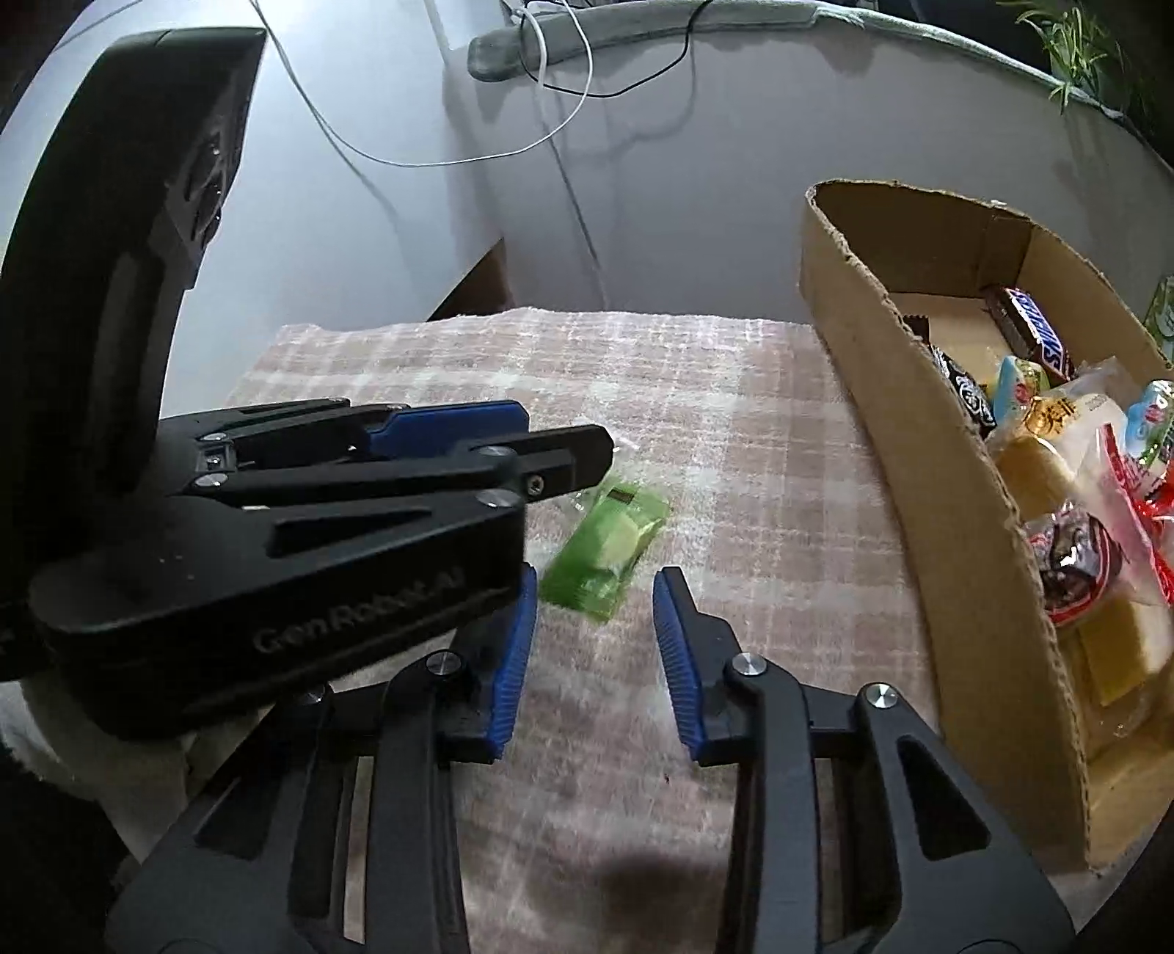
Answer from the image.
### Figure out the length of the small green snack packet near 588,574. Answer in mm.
46 millimetres

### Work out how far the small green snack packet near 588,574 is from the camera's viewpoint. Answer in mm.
132 millimetres

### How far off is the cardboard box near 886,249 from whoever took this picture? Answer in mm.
170 millimetres

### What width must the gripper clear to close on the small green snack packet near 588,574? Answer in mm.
21 millimetres

